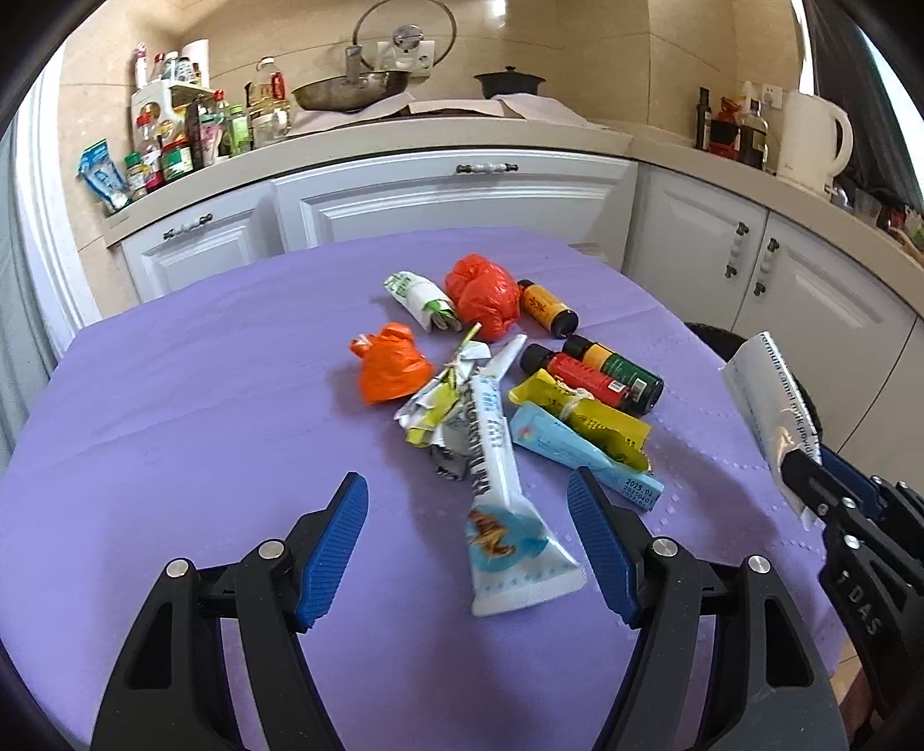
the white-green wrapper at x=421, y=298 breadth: 1.1 inches
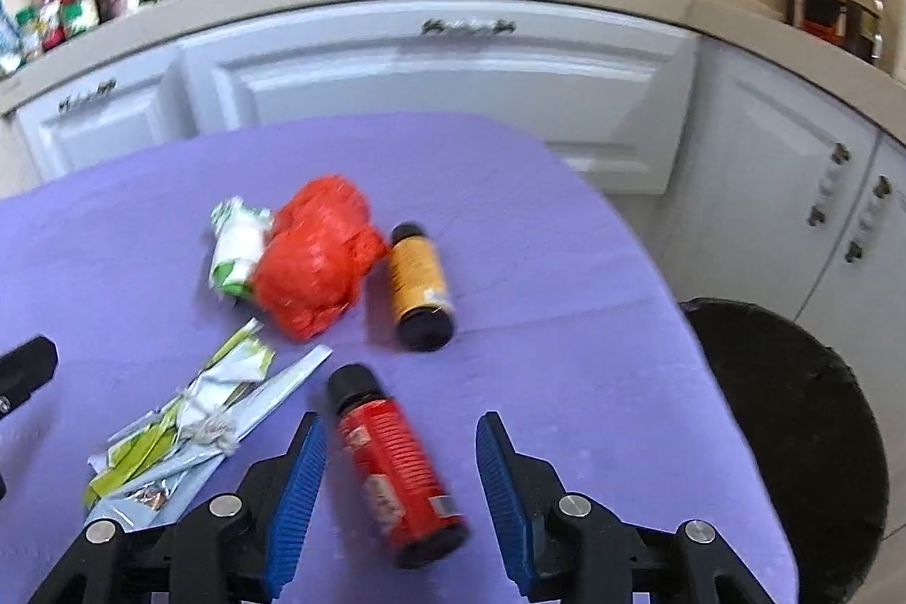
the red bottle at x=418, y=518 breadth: 0.7 inches
